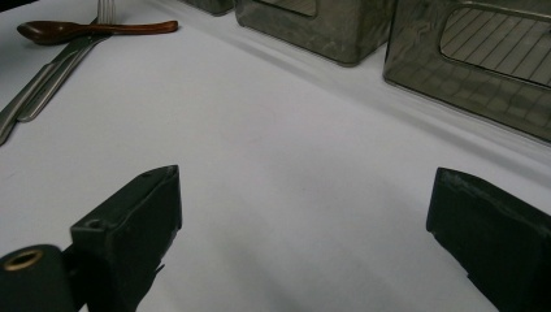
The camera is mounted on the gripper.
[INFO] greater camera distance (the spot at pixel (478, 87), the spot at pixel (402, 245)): The spot at pixel (478, 87).
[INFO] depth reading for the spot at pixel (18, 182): 19 cm.
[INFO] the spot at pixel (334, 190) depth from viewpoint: 15 cm.
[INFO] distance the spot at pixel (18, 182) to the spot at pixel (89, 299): 19 cm.
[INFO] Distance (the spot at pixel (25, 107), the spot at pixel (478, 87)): 34 cm.
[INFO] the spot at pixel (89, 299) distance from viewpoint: 6 cm.
